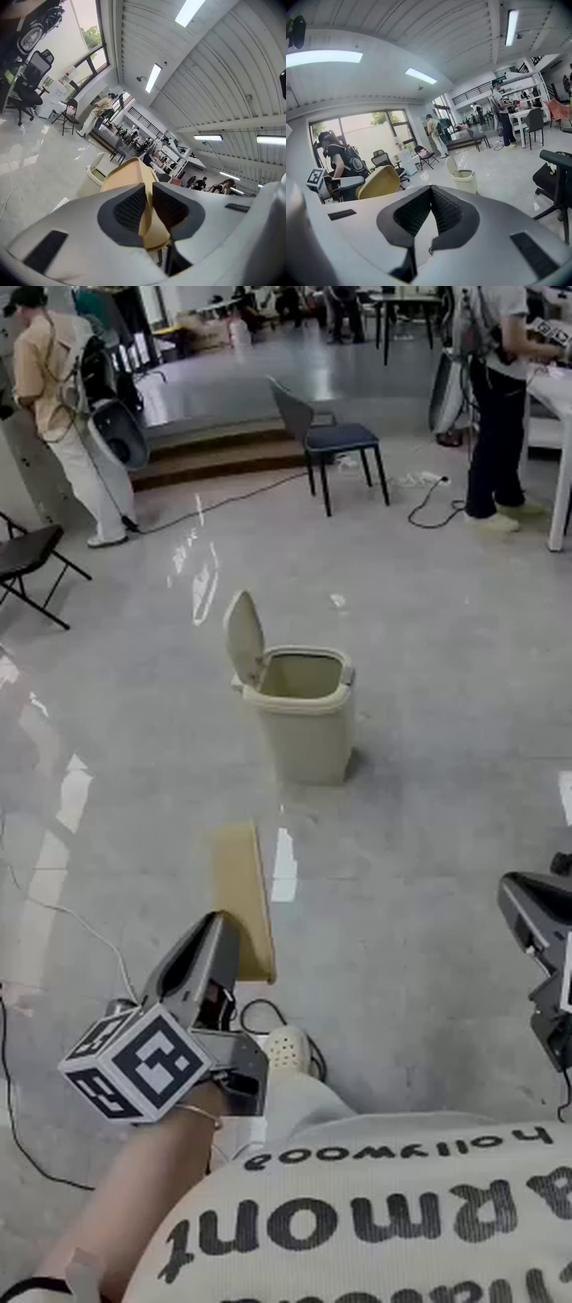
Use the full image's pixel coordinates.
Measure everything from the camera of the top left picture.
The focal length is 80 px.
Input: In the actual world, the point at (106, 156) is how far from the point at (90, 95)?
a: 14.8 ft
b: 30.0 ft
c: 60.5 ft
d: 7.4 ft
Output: d
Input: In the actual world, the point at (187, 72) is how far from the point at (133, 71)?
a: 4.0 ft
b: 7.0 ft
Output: b
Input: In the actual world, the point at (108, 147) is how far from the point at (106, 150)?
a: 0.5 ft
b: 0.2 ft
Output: a
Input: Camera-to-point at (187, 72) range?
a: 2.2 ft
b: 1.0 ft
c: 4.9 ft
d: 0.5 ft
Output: c
